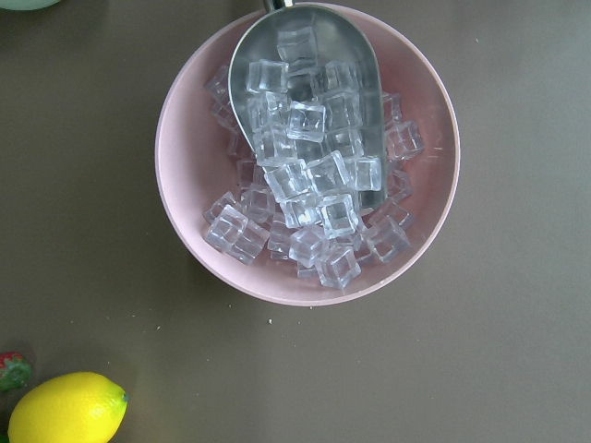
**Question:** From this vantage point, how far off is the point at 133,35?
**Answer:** Around 38.3 cm.

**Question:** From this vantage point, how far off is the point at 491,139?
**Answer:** Around 37.4 cm.

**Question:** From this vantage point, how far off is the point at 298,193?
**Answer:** Around 29.1 cm.

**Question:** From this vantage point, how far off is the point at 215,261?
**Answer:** Around 29.1 cm.

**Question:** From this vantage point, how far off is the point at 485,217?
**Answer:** Around 37.3 cm.

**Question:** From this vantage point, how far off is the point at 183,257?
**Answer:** Around 37.8 cm.

